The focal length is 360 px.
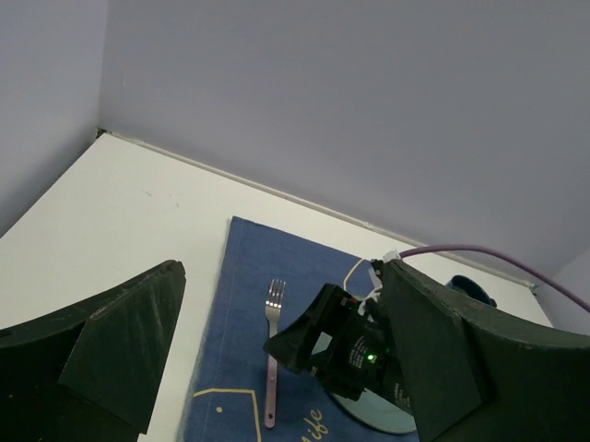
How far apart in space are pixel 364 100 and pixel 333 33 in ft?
0.44

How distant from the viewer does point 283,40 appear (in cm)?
61.9

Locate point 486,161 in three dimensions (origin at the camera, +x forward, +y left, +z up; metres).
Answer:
(0.758, -0.400, 0.137)

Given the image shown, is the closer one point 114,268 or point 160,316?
point 160,316

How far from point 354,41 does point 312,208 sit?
13.47 inches

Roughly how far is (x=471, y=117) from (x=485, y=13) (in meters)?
0.18

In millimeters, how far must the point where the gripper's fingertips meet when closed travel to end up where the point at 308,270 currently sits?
492

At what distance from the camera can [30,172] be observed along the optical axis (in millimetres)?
526

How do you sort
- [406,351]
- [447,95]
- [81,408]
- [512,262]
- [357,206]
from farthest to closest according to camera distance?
[512,262], [357,206], [447,95], [406,351], [81,408]

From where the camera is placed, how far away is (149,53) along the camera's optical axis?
24.95 inches

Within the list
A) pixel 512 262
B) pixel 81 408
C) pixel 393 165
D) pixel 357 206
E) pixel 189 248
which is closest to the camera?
pixel 81 408

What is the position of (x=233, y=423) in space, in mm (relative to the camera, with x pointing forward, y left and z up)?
(401, 72, -221)

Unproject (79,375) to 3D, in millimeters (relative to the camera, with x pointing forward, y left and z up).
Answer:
(79, 48, -33)

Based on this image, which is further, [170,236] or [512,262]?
[512,262]

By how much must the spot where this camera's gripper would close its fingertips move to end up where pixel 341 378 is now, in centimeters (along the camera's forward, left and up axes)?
(21.5, -5.0, -13.8)

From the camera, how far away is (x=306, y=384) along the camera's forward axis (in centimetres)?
47.4

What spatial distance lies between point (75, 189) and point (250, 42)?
1.238ft

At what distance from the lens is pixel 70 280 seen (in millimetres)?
445

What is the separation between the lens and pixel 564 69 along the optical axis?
2.117 ft

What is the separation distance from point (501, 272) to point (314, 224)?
55.2 cm

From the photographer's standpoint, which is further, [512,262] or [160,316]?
[512,262]

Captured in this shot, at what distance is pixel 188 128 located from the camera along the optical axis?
718 millimetres

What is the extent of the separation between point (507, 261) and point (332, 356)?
2.434 feet

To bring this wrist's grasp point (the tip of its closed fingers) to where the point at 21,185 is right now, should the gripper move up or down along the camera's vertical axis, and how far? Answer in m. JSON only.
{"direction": "up", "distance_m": 0.074}

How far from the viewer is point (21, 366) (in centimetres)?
6.3

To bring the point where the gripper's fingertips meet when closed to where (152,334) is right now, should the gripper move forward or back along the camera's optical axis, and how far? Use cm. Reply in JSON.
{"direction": "back", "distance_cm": 3.2}

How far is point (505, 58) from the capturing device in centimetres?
63.4
